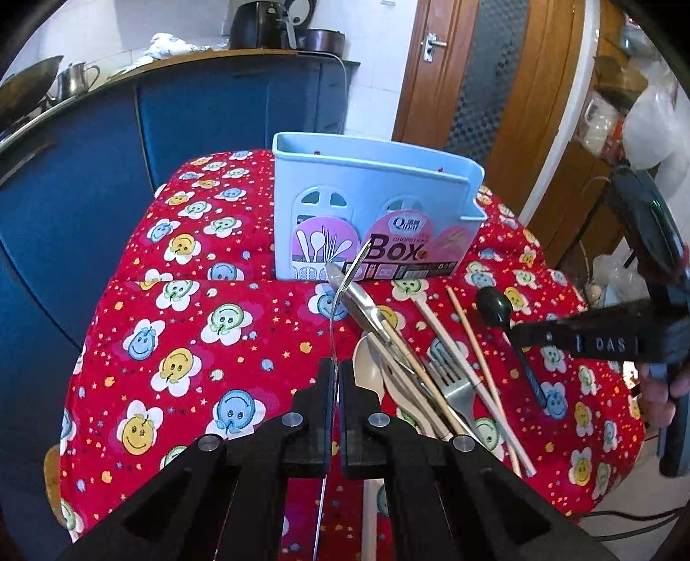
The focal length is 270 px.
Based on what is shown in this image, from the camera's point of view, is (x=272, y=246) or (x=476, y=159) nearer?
(x=272, y=246)

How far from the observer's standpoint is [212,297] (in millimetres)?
203

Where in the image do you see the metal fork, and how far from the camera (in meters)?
(344,284), 0.207 meters

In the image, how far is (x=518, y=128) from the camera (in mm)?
1044

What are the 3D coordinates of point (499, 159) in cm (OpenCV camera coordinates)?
(85.4, -68.2, 120.7)

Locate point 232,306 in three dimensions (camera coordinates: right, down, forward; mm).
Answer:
(-90, 20, 201)

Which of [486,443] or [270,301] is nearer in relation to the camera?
[486,443]

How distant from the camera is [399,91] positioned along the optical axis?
1.188 m

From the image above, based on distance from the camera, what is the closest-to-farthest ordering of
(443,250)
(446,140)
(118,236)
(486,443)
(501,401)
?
(486,443)
(501,401)
(443,250)
(118,236)
(446,140)

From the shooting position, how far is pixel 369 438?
7.3 cm

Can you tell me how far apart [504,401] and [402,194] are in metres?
0.176

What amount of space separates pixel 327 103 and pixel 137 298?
1.273 meters

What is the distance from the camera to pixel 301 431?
0.073 m

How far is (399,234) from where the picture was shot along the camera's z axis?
0.682 ft

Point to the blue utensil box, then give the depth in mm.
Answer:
[375,215], 194 mm

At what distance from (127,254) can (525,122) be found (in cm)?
164.2

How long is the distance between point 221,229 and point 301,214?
0.418 feet

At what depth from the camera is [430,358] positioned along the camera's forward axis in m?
0.192

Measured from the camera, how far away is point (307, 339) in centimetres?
19.2
